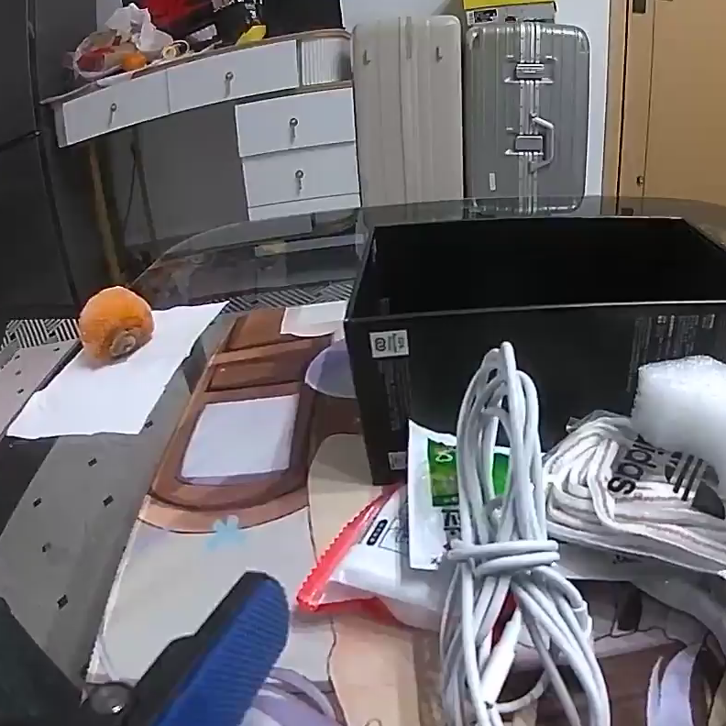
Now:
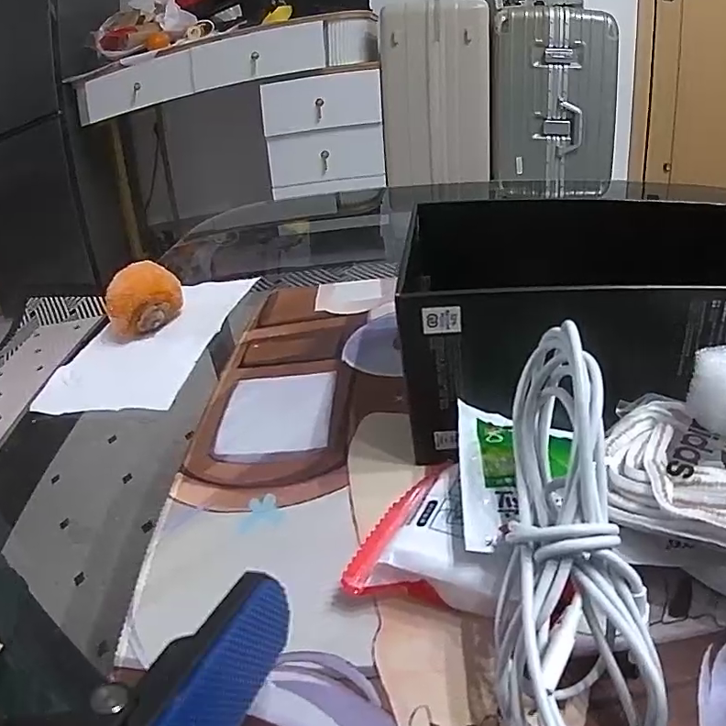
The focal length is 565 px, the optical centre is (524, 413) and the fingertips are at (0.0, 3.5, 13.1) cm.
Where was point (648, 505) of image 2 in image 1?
[590, 521]
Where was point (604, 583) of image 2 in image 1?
[543, 598]
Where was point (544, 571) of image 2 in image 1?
[484, 587]
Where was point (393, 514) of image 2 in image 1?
[347, 533]
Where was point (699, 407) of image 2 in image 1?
[643, 422]
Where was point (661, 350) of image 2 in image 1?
[611, 366]
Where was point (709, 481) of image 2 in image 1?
[650, 496]
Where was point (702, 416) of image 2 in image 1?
[647, 431]
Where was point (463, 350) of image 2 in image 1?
[412, 372]
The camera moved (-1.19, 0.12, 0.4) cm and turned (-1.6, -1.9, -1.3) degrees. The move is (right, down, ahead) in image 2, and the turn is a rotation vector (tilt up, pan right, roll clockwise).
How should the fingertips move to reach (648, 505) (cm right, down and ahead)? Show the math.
Same point in image 1: (590, 521)
Lens distortion: small
With the camera's turn undone = (590, 521) rotated by (1.6, 1.9, 1.3) degrees = (606, 507)
Disparity in x = 606 − 648 = -42 px
Pixels from centre = 606 − 524 = 82 px
Depth = (focal length × move right − pixels from centre × move ahead) / disparity = (565 × (-1.19) − 82 × 0.4) / (-42) = (-672.35 − 32.8) / (-42) = -705.15 / (-42) = 16.8 cm
Right of the camera = (x − centre x) × depth / focal length = (648 − 524) × 16.8 / 565 = 3.7 cm
Down from the camera = (y − centre y) × depth / focal length = (505 − 413) × 16.8 / 565 = 2.7 cm
From the fingertips = (right, down, depth) − fingertips = (3.7, 2.7, 16.8) − (0.0, 3.5, 13.1) = (3.7, -0.8, 3.7) cm
Between the fingers? no
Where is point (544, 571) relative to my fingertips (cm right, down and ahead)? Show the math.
Same point in image 1: (484, 587)
Lens distortion: small
With the camera's turn undone = (484, 587) rotated by (1.6, 1.9, 1.3) degrees = (499, 569)
Disparity in x = 499 − 544 = -45 px
Pixels from centre = 499 − 524 = -25 px
Depth = (focal length × move right − pixels from centre × move ahead) / disparity = (565 × (-1.19) − (-25) × 0.4) / (-45) = (-672.35 − (-10)) / (-45) = -662.35 / (-45) = 14.7 cm
Right of the camera = (x − centre x) × depth / focal length = (544 − 524) × 14.7 / 565 = 0.5 cm
Down from the camera = (y − centre y) × depth / focal length = (571 − 413) × 14.7 / 565 = 4.1 cm
From the fingertips = (right, down, depth) − fingertips = (0.5, 4.1, 14.7) − (0.0, 3.5, 13.1) = (0.5, 0.6, 1.6) cm
Between the fingers? maybe
